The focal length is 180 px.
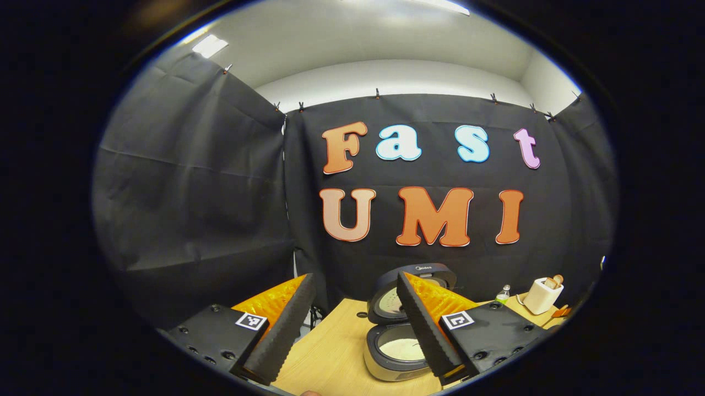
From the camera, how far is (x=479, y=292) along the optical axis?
641 millimetres

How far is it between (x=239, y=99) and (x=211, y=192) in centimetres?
58.1

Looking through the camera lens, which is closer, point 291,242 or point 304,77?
point 291,242

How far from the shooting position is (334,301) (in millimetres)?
1054

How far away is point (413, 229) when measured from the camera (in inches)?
31.34

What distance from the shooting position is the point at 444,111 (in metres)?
0.787

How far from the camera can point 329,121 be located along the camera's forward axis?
1006 millimetres

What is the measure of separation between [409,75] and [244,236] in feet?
4.927

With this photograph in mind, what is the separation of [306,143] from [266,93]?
92.6cm

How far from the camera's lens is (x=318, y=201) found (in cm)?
103.5

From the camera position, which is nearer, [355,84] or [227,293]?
[227,293]

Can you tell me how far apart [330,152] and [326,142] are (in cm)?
8.6

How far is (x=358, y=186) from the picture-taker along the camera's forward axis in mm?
911

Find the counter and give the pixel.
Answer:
(330, 352)

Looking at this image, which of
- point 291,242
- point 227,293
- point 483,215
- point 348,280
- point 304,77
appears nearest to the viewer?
point 227,293

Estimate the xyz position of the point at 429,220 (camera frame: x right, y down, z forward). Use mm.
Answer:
(364, 107, 774)

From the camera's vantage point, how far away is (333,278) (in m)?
1.017

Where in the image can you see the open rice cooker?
[394,344]

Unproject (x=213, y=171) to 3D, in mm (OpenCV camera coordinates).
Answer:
(-575, -136, 550)
